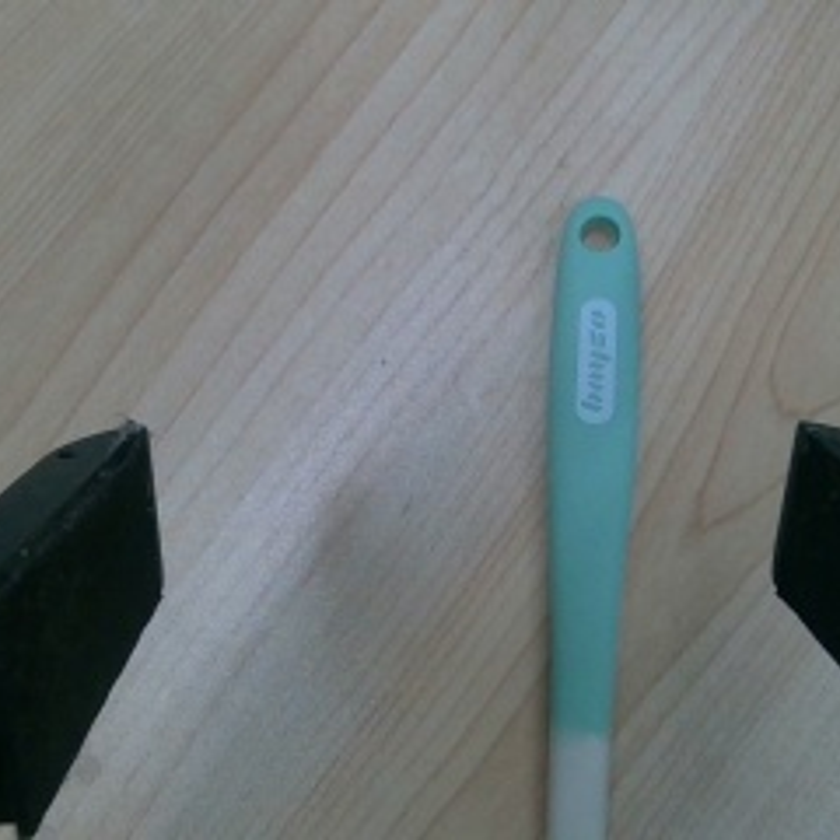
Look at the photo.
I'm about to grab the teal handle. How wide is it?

1.6 cm

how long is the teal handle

10.4 cm

